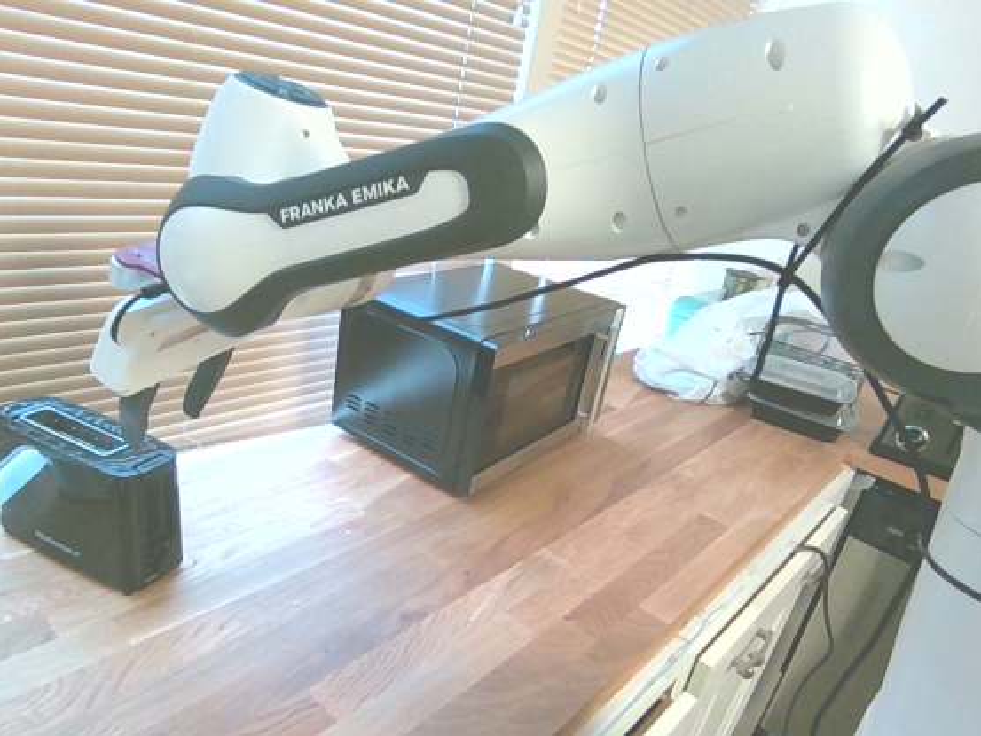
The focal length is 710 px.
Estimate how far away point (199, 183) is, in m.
0.427
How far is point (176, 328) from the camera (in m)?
0.567
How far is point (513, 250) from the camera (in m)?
0.384
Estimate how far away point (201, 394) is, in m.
0.715
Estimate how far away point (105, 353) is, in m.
0.545
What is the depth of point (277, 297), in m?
0.423
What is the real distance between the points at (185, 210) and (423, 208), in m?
0.154
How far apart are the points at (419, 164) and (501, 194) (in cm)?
4.6
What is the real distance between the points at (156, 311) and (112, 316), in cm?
3.2
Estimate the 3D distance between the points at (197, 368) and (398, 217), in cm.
40.0
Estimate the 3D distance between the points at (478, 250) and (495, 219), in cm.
2.6
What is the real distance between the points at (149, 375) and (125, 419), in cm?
8.5
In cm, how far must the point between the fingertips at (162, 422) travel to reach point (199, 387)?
5.0
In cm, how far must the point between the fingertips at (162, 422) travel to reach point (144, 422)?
5.8
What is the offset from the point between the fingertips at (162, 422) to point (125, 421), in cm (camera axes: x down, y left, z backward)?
-0.1, 1.0, 5.8
